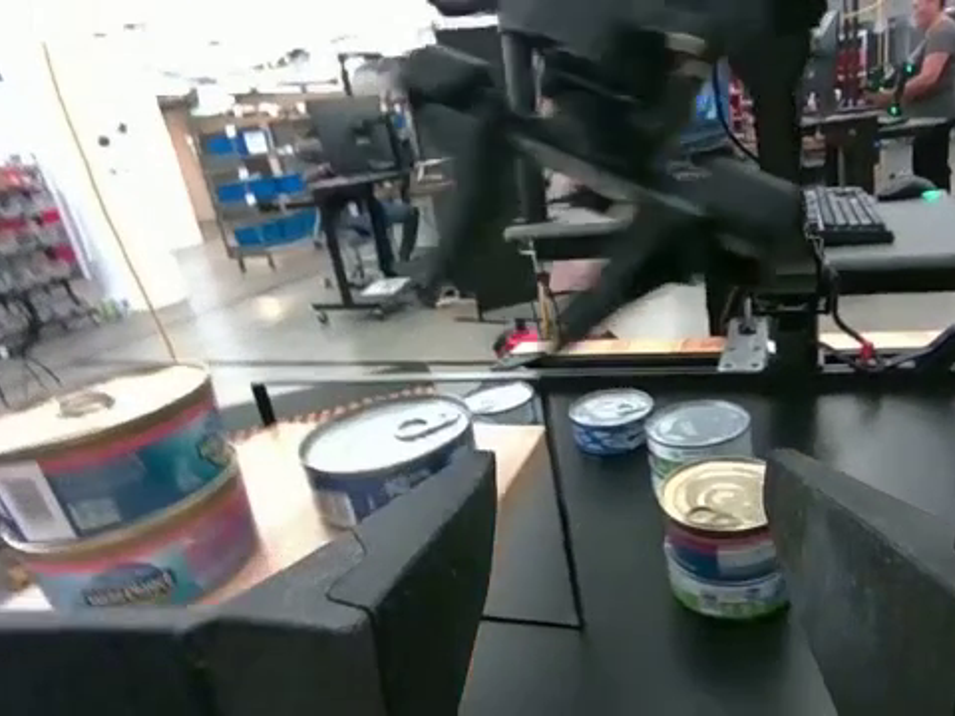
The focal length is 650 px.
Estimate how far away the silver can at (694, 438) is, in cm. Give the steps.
Physical span: about 9.0 cm
Edges: (649, 459), (749, 414)
Apparent span = sqrt((749 - 649)^2 + (459 - 414)^2) = 110 px
Distance from the camera = focal length * physical span / apparent span = 650 * 9.0 / 110 = 53.2 cm
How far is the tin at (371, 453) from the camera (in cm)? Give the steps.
Physical span: about 8.4 cm
Edges: (314, 490), (455, 399)
Apparent span = sqrt((455 - 314)^2 + (490 - 399)^2) = 168 px
Distance from the camera = focal length * physical span / apparent span = 650 * 8.4 / 168 = 32.5 cm
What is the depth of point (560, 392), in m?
0.787
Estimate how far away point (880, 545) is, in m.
0.073
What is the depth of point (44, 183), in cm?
449.3
